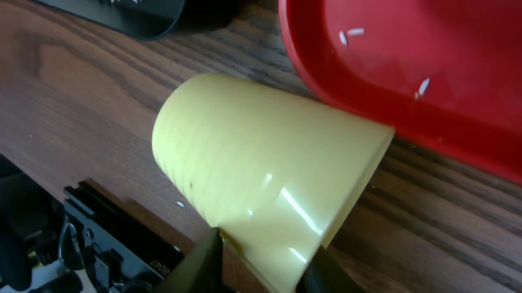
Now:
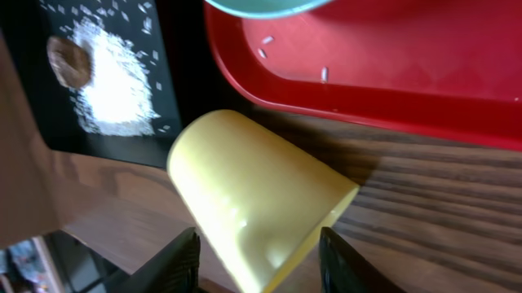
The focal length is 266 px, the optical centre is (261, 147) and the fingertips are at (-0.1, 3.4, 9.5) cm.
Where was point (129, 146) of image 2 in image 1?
[78, 8]
